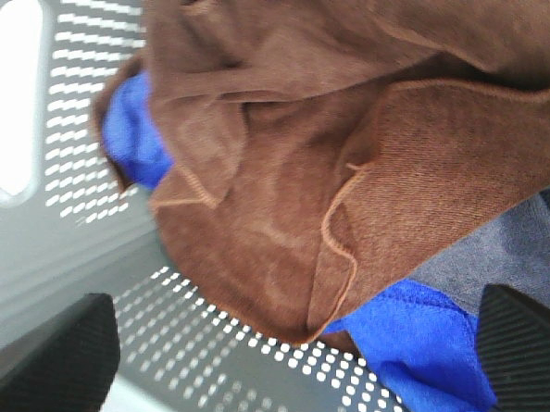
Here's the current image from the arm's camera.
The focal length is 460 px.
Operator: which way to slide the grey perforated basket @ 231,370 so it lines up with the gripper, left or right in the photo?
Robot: right
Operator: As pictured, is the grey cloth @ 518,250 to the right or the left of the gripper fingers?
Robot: right
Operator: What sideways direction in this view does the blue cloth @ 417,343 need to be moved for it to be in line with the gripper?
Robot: left
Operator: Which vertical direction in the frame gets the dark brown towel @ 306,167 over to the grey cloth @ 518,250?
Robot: down
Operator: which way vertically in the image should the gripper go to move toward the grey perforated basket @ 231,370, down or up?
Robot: down
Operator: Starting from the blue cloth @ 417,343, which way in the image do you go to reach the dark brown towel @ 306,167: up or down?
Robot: up
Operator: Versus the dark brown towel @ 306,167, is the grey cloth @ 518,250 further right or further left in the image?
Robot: right
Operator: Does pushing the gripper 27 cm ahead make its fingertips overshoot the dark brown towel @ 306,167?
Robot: yes
